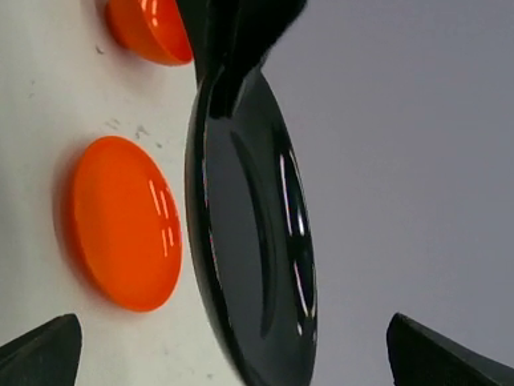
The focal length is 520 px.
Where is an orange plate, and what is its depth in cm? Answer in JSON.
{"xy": [124, 234], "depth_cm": 44.4}
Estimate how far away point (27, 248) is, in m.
0.355
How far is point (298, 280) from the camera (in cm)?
27.3
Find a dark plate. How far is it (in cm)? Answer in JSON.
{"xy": [247, 222], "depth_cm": 22.9}
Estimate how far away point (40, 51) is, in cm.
40.3
